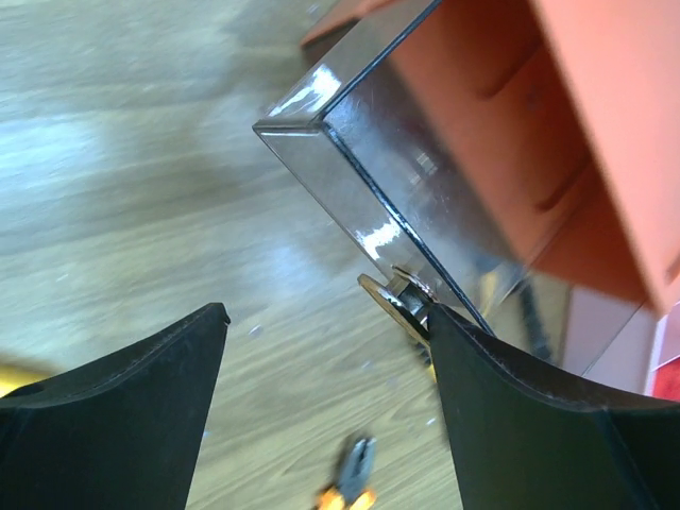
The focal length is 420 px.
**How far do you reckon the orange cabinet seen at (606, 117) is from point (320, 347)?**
8.1 in

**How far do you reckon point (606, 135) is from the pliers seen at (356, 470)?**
10.9 in

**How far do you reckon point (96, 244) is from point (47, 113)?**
2.5 in

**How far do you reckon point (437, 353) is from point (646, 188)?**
3.9 in

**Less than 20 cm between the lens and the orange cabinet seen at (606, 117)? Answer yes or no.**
Yes

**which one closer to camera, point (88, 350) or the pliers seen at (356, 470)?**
Point (88, 350)

